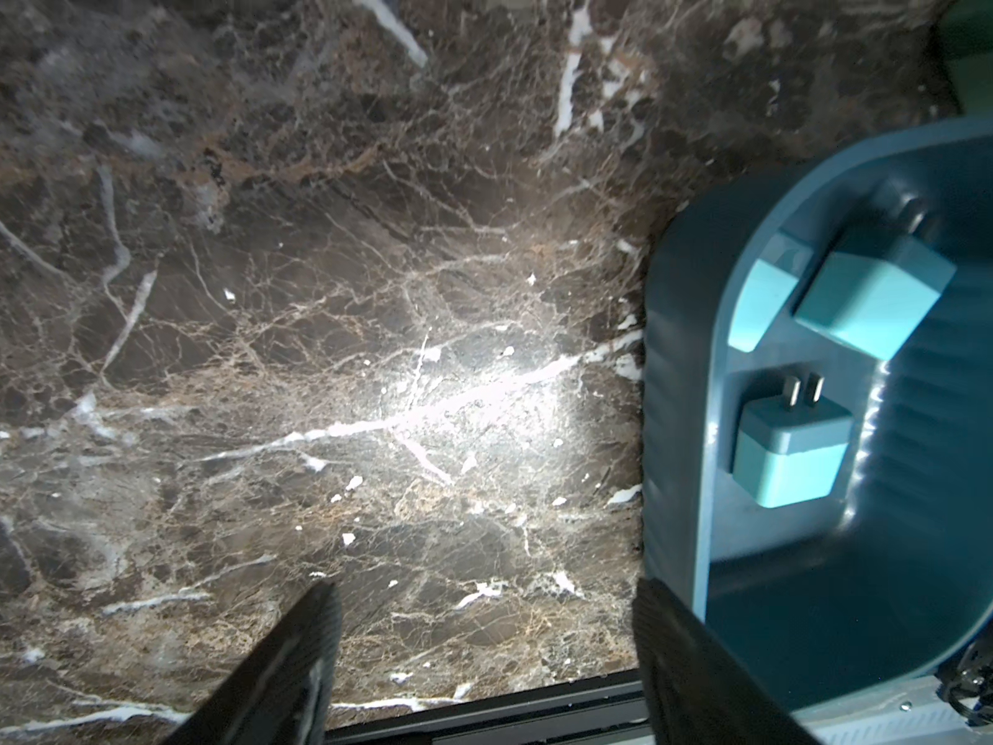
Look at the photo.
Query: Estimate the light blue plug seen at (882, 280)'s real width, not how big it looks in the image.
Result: about 4.7 cm
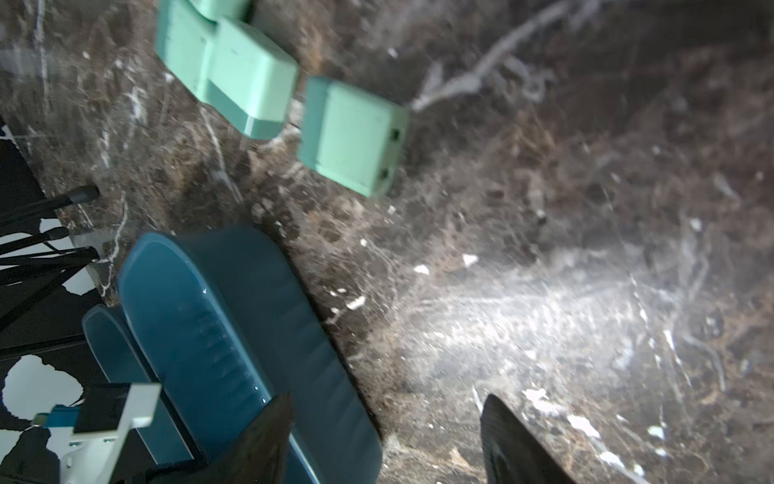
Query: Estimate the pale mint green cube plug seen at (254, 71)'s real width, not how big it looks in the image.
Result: about 4.6 cm
